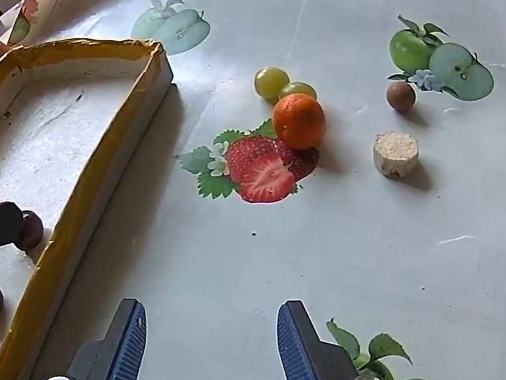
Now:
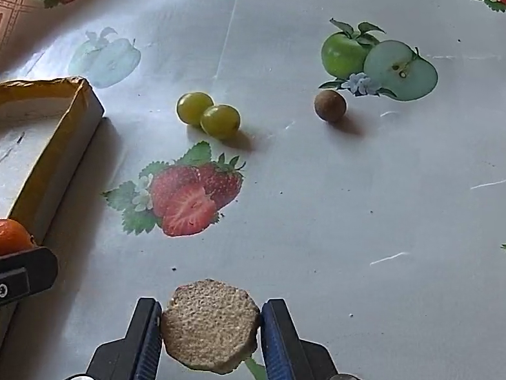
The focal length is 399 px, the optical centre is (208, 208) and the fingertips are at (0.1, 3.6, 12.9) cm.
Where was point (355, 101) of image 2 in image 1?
[421, 95]
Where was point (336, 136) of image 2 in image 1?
[405, 125]
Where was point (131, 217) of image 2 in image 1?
[207, 181]
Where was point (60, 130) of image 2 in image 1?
[136, 89]
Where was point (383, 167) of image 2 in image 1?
[448, 158]
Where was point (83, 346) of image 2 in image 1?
[155, 306]
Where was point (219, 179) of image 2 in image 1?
[295, 152]
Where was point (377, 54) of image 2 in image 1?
[440, 54]
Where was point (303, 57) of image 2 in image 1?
[373, 48]
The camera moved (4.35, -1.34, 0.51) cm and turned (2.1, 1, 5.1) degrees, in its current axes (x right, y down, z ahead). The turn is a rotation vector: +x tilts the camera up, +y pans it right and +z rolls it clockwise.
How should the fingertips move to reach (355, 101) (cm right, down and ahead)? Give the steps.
Match in image 1: (421, 95)
Lens distortion: too large to triangulate
Depth ≈ 25.8 cm
Right of the camera ≈ 10.3 cm
Down from the camera ≈ -7.4 cm
From the fingertips = (right, down, depth) − fingertips = (10.3, -7.4, 25.8) − (0.1, 3.6, 12.9) = (10.2, -11.0, 12.9) cm
Between the fingers? no
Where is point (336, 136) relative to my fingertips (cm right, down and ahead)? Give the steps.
Match in image 1: (405, 125)
Lens distortion: too large to triangulate
Depth ≈ 24.8 cm
Right of the camera ≈ 8.4 cm
Down from the camera ≈ -4.7 cm
From the fingertips = (right, down, depth) − fingertips = (8.4, -4.7, 24.8) − (0.1, 3.6, 12.9) = (8.3, -8.3, 11.9) cm
Between the fingers? no
